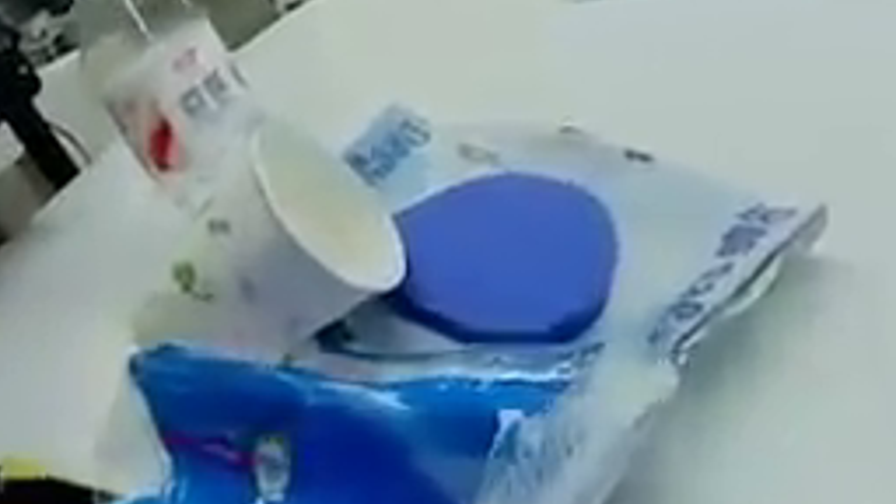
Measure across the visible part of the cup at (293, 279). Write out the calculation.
Actual size ≈ 5.6 cm
Endpoints: (198, 222), (348, 313)
Apparent size = √((348 - 198)² + (313 - 222)²) = 175 px
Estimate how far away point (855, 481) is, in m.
0.146
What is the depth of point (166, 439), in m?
0.200
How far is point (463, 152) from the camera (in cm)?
31.5
